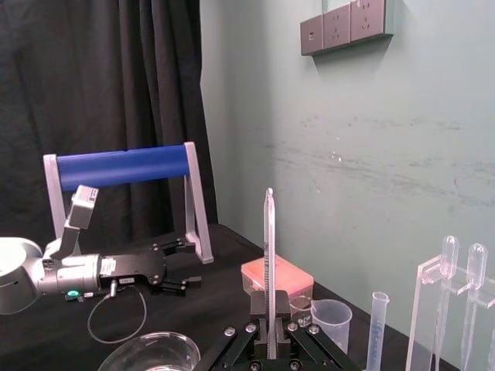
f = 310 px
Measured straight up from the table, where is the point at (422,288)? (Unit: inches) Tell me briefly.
The point at (422,288) is 6.4 inches above the table.
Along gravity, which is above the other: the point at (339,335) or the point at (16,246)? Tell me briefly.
Of the point at (339,335) and the point at (16,246), the point at (16,246) is higher.
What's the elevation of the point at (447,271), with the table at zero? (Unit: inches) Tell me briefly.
The point at (447,271) is 7.2 inches above the table.
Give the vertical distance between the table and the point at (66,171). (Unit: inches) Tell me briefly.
Measured up from the table, the point at (66,171) is at 9.7 inches.
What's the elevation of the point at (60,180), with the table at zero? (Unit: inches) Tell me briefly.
The point at (60,180) is 9.0 inches above the table.
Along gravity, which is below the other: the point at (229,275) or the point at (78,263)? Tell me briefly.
Of the point at (229,275) and the point at (78,263), the point at (229,275) is lower.
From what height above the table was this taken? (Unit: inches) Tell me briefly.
The camera is 13.6 inches above the table.
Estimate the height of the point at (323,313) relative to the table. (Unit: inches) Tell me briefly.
The point at (323,313) is 1.8 inches above the table.
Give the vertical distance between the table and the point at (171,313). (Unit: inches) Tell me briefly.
Measured up from the table, the point at (171,313) is at 0.0 inches.
